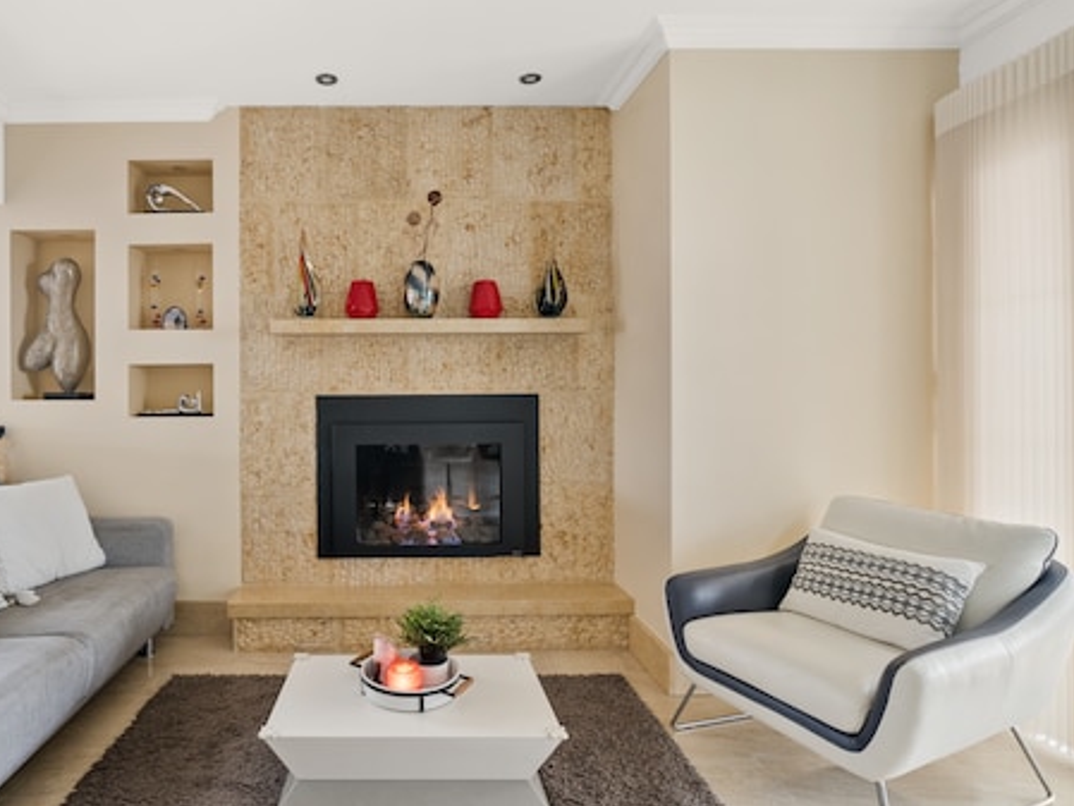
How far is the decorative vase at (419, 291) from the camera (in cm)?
348.8
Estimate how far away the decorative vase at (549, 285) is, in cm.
348.8
